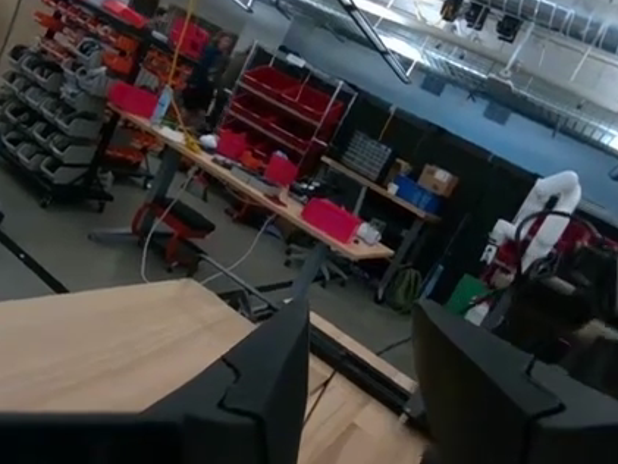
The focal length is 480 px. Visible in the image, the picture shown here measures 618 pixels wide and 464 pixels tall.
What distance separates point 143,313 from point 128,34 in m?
2.98

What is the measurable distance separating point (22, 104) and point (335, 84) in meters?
2.73

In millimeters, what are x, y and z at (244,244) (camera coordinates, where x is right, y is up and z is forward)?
(-519, -103, 3874)

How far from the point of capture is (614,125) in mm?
3902

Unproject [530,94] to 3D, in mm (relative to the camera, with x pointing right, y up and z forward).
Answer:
(1943, 1202, 4103)

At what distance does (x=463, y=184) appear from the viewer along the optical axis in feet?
14.68

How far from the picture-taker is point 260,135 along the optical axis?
15.806 ft

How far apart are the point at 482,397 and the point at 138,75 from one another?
131.25 inches

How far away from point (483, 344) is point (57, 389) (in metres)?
0.30

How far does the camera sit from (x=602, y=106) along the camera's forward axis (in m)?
3.73

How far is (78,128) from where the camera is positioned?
9.771 feet

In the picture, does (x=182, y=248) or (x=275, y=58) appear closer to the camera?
(x=182, y=248)

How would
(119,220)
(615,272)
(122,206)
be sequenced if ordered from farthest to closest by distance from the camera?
(122,206), (119,220), (615,272)

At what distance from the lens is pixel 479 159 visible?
14.769 feet

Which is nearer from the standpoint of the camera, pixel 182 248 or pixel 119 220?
pixel 182 248

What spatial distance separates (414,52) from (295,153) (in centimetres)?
159.9

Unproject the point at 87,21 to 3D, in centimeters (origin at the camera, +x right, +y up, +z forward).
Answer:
(-140.3, 133.5, 307.5)

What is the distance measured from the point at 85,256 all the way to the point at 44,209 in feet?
1.87

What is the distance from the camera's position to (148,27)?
3.06 metres

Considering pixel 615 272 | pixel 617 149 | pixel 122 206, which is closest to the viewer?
pixel 615 272

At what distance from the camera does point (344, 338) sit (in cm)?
100.0

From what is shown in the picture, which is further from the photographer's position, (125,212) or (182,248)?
(125,212)

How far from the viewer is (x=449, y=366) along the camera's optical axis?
83mm
